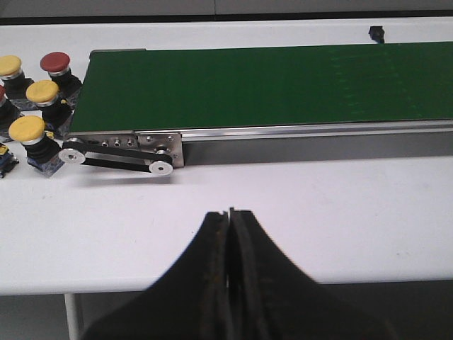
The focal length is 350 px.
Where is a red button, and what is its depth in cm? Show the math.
Location: (55, 61)
Endpoints: (40, 61), (69, 61)
Apparent size = 69 − 40 = 29 px
Actual size ≈ 3.7 cm
Distance = focal length × actual size / apparent size = 350 × 3.7 / 29 = 44.7 cm
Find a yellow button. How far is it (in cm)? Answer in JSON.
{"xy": [25, 129], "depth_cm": 39.5}
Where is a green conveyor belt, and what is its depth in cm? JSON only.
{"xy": [136, 90], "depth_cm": 44.1}
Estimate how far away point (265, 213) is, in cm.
41.4
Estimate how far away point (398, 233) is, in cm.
39.7
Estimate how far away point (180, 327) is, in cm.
5.8
